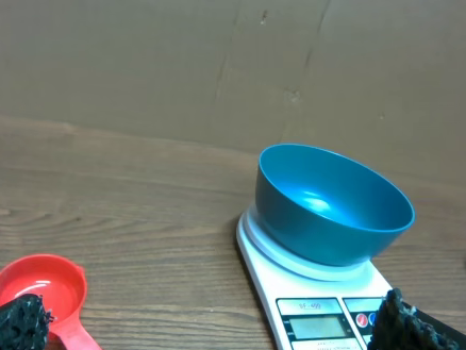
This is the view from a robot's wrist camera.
To hold on to the blue bowl near column 305, row 214 with a single half-width crop, which side should I cut away, left or right?

Left.

If someone blew on the blue bowl near column 305, row 214 from the side facing the middle of the photo, which way would it drift in the image, left or right?

Right.

